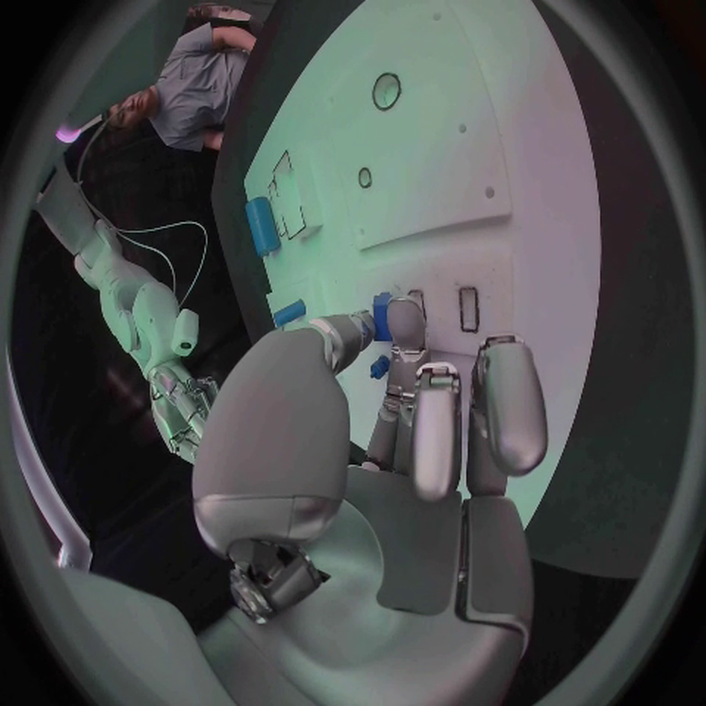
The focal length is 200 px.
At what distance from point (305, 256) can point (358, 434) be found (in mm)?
189

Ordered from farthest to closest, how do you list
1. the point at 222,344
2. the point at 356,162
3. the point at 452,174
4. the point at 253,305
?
the point at 222,344
the point at 253,305
the point at 356,162
the point at 452,174

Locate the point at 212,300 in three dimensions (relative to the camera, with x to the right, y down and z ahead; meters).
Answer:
(-0.445, -0.132, 0.519)

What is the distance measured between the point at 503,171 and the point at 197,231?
2.401 feet

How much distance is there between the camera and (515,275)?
0.281 ft

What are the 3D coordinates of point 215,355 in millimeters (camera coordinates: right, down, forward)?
(-468, 4, 571)

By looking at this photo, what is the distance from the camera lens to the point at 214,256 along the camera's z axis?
47.7cm

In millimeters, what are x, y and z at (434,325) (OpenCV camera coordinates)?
(54, -15, 129)

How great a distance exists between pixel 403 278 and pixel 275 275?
20.5 centimetres

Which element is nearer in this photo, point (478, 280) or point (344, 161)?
point (478, 280)

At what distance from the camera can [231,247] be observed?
0.397 meters

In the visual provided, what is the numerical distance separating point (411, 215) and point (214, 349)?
675 millimetres

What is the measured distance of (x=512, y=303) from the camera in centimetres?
9.1

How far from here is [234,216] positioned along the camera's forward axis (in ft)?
1.086

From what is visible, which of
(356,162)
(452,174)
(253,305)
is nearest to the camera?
(452,174)

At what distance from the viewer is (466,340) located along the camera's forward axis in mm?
117

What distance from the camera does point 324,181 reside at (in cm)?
15.3

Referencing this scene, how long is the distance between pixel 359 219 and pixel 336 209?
3.1 centimetres

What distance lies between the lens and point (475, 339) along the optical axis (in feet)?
0.367

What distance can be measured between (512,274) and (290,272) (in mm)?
232

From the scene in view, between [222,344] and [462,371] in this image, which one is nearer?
[462,371]

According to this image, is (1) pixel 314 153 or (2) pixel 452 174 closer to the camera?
(2) pixel 452 174

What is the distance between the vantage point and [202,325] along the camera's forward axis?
1.717 feet
